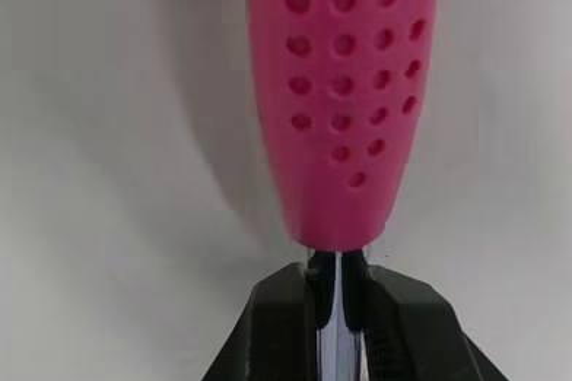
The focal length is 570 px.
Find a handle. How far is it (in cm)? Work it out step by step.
Position in the image: (342, 57)
Edge pixels: (253, 67), (428, 67)
Size in pixels = 428 - 253 = 175 px
Physical size ~ 2.1 cm
Distance from the camera = focal length * physical size / size in pixels = 570 * 2.1 / 175 = 6.8 cm
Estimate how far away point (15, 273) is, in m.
0.097
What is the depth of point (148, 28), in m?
0.076
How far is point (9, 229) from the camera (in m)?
0.092
